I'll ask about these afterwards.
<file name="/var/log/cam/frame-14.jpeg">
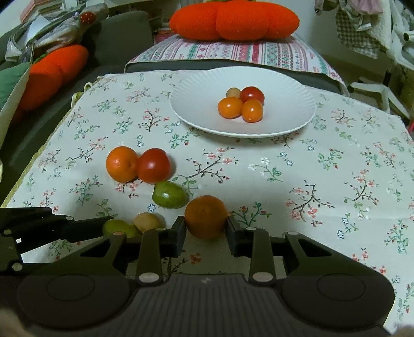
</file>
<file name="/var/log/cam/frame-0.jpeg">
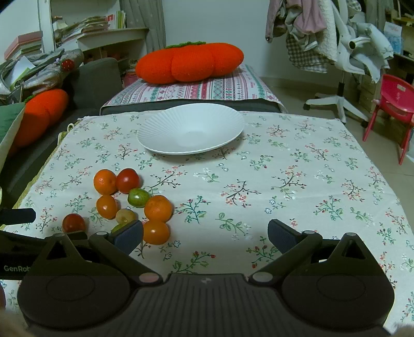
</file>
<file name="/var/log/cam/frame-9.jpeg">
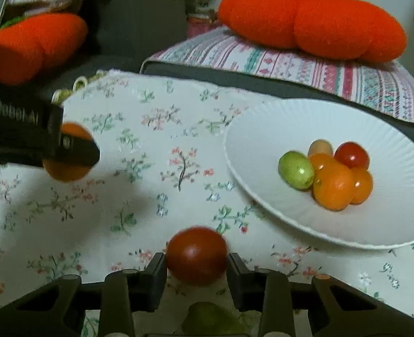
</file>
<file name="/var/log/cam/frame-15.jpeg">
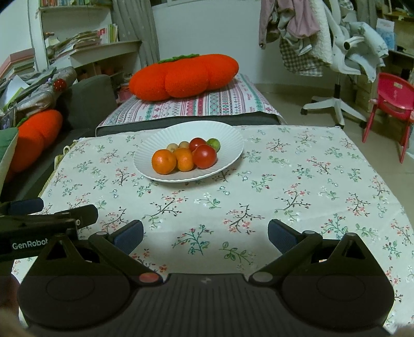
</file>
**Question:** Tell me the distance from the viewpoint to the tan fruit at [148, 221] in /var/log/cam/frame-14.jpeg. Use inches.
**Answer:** 6.5in

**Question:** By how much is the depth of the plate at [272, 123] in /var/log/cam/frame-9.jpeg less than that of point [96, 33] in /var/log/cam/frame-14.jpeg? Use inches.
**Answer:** 5.0in

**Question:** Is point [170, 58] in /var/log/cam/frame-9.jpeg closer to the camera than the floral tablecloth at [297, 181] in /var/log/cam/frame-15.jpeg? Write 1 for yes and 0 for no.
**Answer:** 0

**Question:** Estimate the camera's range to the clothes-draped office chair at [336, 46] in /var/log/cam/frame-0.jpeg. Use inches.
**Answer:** 27.8in

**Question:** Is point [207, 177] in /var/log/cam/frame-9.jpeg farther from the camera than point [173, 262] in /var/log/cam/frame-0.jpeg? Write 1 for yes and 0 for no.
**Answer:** 1

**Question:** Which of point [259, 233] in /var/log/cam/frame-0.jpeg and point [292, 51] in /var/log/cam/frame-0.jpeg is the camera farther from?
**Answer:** point [292, 51] in /var/log/cam/frame-0.jpeg

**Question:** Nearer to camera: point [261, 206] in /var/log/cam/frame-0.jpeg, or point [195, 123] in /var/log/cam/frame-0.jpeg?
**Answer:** point [261, 206] in /var/log/cam/frame-0.jpeg

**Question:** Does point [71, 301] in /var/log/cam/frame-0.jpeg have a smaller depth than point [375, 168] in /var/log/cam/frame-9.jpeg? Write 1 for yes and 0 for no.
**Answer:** 1

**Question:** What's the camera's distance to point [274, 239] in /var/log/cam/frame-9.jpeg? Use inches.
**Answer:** 7.7in

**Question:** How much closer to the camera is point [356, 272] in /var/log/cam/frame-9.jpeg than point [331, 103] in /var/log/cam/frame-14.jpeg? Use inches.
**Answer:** 5.3in

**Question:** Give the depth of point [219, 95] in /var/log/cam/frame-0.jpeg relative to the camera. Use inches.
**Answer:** 19.6in

